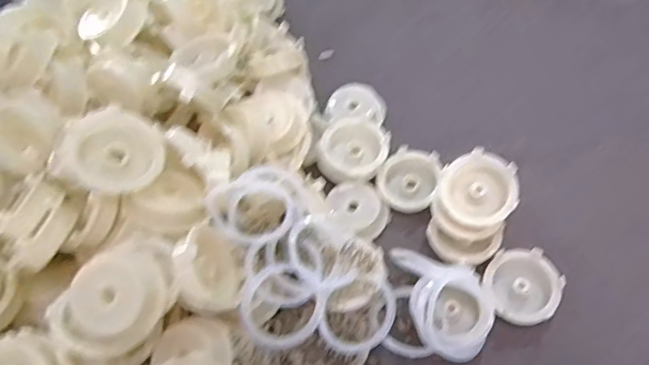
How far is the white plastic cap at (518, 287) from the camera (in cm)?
36.0
